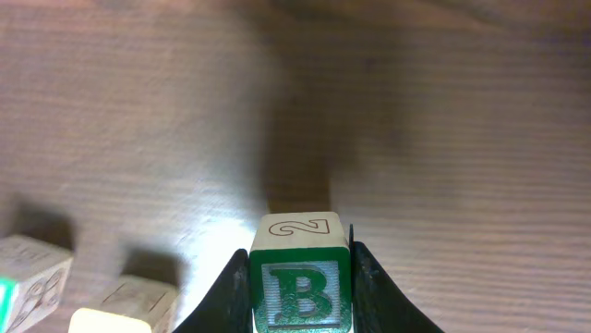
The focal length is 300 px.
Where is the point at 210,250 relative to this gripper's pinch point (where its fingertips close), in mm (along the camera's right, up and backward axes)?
(-39, -6, -48)

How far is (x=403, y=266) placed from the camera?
0.142 metres

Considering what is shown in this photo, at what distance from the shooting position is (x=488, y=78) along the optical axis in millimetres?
137

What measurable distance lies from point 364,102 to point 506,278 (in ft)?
0.357

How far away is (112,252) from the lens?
0.470 ft

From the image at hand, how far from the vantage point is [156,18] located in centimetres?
13.7

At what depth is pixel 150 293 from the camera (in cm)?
13.3

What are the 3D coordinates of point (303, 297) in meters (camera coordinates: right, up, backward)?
(0.003, -0.039, -0.088)

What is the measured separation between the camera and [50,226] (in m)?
0.143

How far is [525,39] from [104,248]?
221 mm

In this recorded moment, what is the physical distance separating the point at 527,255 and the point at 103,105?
0.699 ft

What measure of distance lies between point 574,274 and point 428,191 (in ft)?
0.266

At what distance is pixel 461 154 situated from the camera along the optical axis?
0.139m

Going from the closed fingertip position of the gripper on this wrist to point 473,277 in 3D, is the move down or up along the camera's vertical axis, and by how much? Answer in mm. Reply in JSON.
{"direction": "down", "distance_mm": 19}

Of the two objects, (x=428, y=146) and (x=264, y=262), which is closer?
(x=264, y=262)

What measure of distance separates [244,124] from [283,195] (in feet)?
0.124

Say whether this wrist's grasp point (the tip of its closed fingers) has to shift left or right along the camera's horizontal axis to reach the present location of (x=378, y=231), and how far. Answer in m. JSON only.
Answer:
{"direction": "right", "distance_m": 0.041}

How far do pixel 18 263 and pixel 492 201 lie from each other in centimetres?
21.1

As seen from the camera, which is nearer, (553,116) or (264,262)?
(264,262)

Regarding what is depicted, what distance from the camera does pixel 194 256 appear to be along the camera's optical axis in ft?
0.469

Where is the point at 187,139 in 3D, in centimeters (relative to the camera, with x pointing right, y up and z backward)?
(-4.9, 1.2, -14.0)

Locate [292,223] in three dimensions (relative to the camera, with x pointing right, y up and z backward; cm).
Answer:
(0.0, -2.0, -10.5)

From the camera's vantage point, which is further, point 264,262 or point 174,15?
point 174,15

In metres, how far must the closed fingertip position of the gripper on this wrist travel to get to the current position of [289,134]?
0.066

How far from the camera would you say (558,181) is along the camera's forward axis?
13.9 cm
